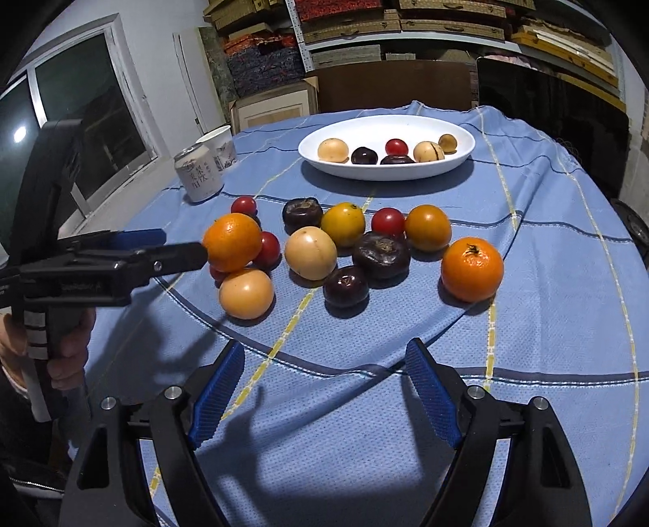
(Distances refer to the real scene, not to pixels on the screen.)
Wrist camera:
Query: The spot at (454, 351) from the spot at (327, 108), distance? Answer in a sentence.
Result: A string stretched from the spot at (454, 351) to the spot at (327, 108) would measure 145.8 cm.
Query: The spot at (353, 480) from the spot at (501, 329), distance? Answer in a sentence.
Result: A string stretched from the spot at (353, 480) to the spot at (501, 329) would measure 12.9 cm.
Query: The spot at (474, 235) from the spot at (218, 412), distance? Answer in a sentence.
Result: A string stretched from the spot at (474, 235) to the spot at (218, 412) would measure 22.9 cm.
